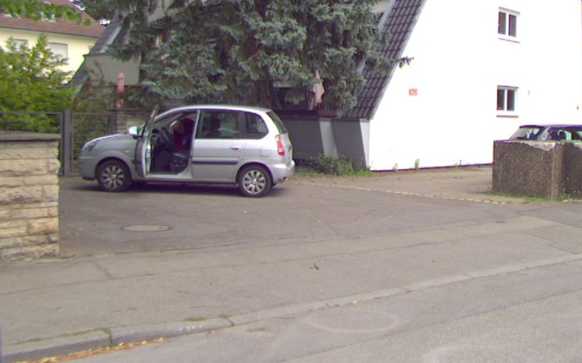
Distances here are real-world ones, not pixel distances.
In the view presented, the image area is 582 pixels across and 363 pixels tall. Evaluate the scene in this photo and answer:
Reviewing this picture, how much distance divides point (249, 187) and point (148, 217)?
310cm

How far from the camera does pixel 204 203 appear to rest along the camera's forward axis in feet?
37.5

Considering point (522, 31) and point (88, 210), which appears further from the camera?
point (522, 31)

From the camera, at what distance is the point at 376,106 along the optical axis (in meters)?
19.6

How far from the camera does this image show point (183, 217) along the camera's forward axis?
10033mm

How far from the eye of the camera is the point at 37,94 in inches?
831

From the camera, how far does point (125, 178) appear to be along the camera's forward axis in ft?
42.3

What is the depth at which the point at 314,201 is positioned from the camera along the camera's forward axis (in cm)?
1201

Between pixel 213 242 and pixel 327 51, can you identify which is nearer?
pixel 213 242

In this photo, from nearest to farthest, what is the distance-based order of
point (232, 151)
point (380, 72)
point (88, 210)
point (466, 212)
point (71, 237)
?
point (71, 237) → point (88, 210) → point (466, 212) → point (232, 151) → point (380, 72)

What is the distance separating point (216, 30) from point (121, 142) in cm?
462

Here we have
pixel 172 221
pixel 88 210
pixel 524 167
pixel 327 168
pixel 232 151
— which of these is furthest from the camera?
pixel 327 168

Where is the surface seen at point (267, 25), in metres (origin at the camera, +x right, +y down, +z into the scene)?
(-0.50, -3.26, 14.92)

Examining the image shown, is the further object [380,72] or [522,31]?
[522,31]

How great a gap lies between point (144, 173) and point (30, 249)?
5689 mm

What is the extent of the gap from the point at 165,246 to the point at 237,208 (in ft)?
10.4

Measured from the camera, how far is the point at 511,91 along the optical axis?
26.3m

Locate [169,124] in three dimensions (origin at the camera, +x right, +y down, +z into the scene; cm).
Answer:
(-246, -113, 1434)

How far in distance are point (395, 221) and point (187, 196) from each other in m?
3.91

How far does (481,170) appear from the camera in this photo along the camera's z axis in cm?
2118

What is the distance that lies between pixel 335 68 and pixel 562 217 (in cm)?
647

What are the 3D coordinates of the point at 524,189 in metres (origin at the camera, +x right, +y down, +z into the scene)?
(4.66, 0.15, 13.53)

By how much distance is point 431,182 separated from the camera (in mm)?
16006
